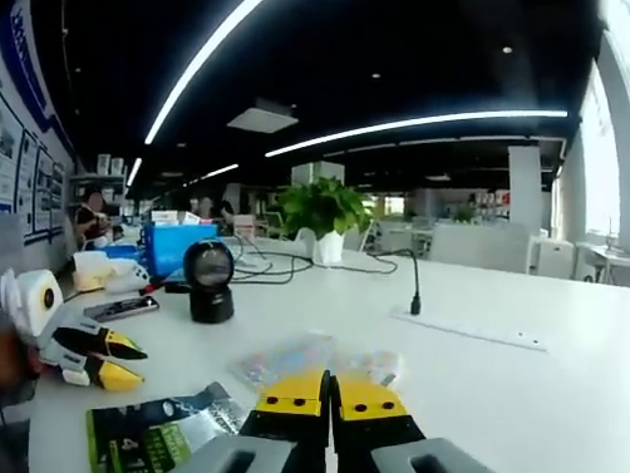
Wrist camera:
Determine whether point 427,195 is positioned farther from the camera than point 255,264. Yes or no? yes
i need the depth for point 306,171 Its depth is about 5.45 metres.
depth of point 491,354 The camera is 0.28 metres from point 491,354.
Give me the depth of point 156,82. It's about 2.73 metres away.
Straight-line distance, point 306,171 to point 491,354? The distance is about 5.41 metres.
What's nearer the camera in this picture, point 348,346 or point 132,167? Point 348,346.
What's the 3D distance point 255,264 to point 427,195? My estimate is 4.91 metres.
